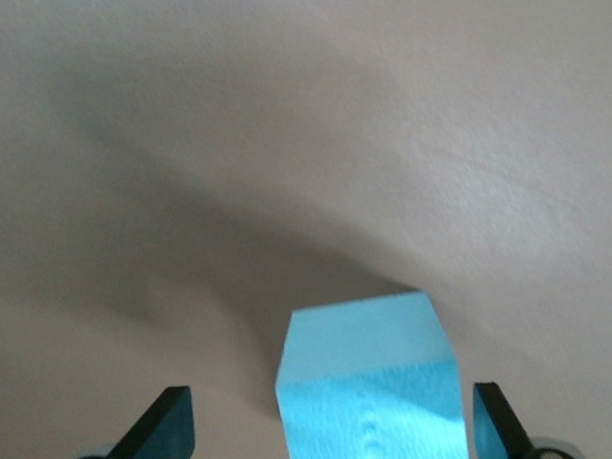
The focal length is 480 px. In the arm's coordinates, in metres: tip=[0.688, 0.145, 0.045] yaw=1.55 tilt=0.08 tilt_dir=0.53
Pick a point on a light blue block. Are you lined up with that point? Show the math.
Light blue block: at (367, 394)
Where the gripper would land: (334, 390)
Offset right in the picture: about 0.011 m
Offset up in the picture: about 0.005 m
Picture right, in the arm's axes = (cos(yaw), sin(yaw)) = (cos(1.55), sin(1.55)) = (0.021, 1.000)
Picture up, in the arm's axes = (-sin(yaw), cos(yaw)) = (-1.000, 0.021)
Move = offset right * picture right + offset up * picture up = 0.011 * (0.021, 1.000) + 0.005 * (-1.000, 0.021) = (-0.005, 0.011) m
Target = tip + move = (0.688, 0.145) + (-0.005, 0.011) = (0.683, 0.156) m
Length of the move = sqrt((-0.005)^2 + 0.011^2) = 0.012 m
Lined up (within 0.02 m)? 0.012 < 0.02, so yes
